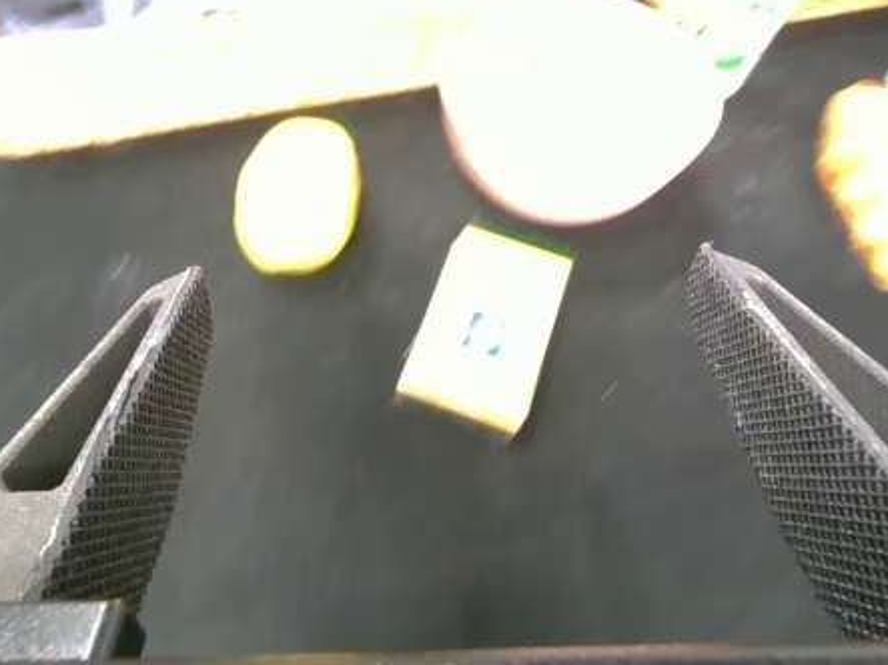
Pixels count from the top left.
10 centimeters of clearance, enough for the lemon? Write 1 for yes and 0 for no.
Answer:
1
How far is the card box from where the picture was taken, in cm? Tell me briefly.
Answer:
That's 31.7 centimeters.
